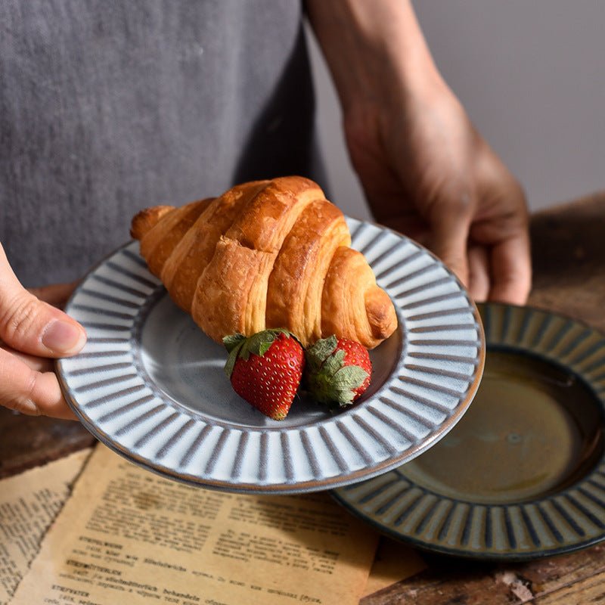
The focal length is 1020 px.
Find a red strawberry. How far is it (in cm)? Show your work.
Pixel: (265, 370)
Opposite edges: (252, 336), (285, 417)
Size in pixels = √((285 - 252)² + (417 - 336)²) = 87 px
True size ≈ 4.1 cm
Depth = focal length × true size / size in pixels = 1020 × 4.1 / 87 = 48.1 cm
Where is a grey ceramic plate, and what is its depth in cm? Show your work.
Pixel: (230, 436)
Opposite edges: (63, 388), (481, 373)
Size in pixels = √((481 - 63)² + (388 - 373)²) = 418 px
True size ≈ 20.1 cm
Depth = focal length × true size / size in pixels = 1020 × 20.1 / 418 = 49.0 cm
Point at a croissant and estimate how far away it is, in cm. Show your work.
Pixel: (265, 265)
Opposite edges: (131, 226), (392, 303)
Size in pixels = √((392 - 131)² + (303 - 226)²) = 272 px
True size ≈ 13.6 cm
Depth = focal length × true size / size in pixels = 1020 × 13.6 / 272 = 51.0 cm
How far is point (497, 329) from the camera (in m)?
0.609
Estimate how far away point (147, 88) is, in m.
0.675
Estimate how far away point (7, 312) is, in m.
0.521
